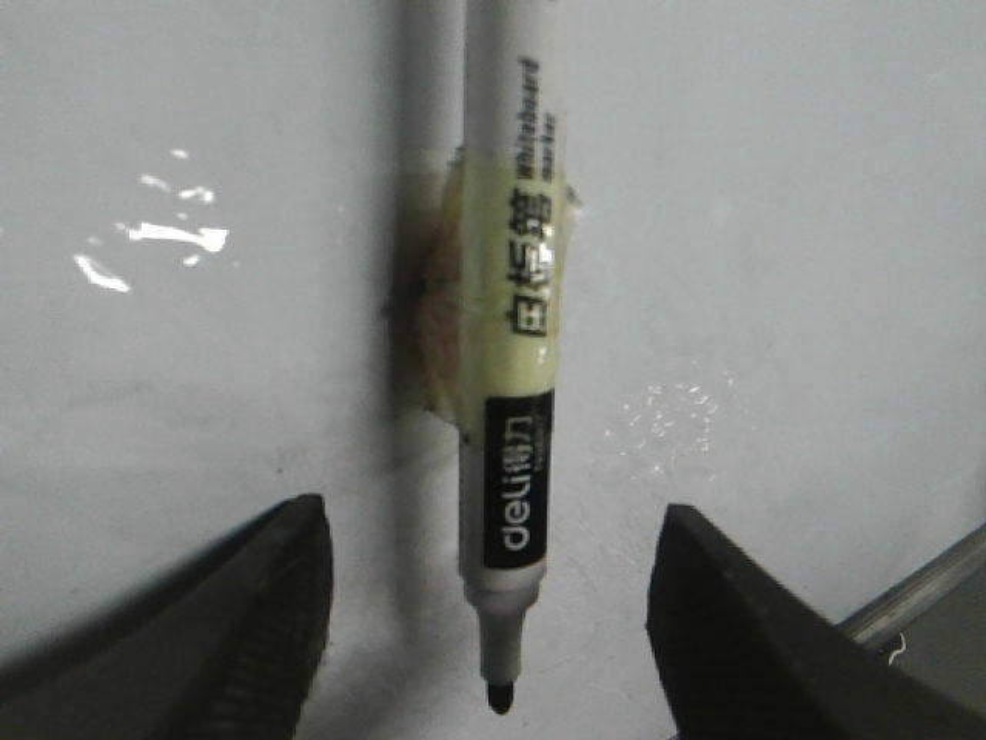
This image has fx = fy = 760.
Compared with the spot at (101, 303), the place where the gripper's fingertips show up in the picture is lower.
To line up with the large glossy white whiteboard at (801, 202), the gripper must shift right.
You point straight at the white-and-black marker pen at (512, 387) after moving 3 mm to the right and 25 mm up.
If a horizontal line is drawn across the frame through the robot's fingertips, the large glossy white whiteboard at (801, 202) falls above it.
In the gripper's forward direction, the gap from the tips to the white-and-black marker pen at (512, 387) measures 7 mm.
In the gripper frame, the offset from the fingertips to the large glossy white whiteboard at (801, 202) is 77 mm to the right, 37 mm up and 89 mm forward.
